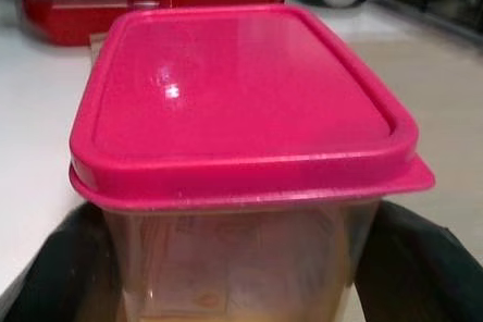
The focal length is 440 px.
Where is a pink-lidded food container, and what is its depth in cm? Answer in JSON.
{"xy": [240, 147], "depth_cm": 7.9}
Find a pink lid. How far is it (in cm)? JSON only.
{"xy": [237, 107], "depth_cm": 9.4}
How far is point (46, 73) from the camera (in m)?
0.346
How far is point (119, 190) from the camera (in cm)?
7.7
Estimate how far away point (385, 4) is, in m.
0.529
